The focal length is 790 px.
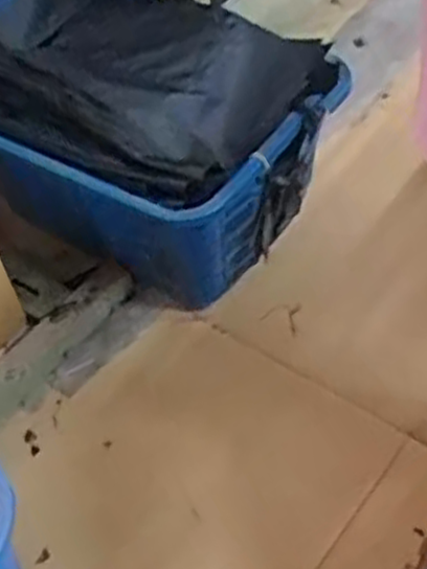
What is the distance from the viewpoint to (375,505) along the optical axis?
101.3 centimetres

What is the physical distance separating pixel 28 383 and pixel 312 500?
437mm

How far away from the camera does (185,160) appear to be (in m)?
1.063

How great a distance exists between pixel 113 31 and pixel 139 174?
0.250 meters

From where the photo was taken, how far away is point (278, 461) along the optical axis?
1056mm

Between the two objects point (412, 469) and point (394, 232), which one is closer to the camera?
point (412, 469)

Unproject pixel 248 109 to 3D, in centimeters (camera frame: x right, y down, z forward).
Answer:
(4.8, -23.8, 110.3)

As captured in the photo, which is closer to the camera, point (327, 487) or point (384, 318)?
point (327, 487)

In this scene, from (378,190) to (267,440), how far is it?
48.6cm

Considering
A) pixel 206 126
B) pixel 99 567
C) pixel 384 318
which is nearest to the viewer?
pixel 99 567

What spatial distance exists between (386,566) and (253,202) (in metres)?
0.498

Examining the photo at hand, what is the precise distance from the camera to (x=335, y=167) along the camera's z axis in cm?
141.0

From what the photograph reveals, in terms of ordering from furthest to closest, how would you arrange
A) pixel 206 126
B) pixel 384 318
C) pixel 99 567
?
pixel 384 318 → pixel 206 126 → pixel 99 567

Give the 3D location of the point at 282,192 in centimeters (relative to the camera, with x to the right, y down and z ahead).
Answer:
(9.4, -12.5, 110.8)

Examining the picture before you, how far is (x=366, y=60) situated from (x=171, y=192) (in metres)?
0.713

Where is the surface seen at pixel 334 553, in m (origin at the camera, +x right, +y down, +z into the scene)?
(0.152, 0.339, 0.979)

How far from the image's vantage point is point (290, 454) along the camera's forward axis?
106.1 centimetres

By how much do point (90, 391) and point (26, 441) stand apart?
0.119 meters

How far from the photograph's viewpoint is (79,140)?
1.031 meters

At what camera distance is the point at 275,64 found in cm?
111.2

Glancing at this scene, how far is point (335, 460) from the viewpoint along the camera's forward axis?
1.052m

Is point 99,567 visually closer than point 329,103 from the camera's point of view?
Yes

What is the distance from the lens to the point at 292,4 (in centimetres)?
138.7
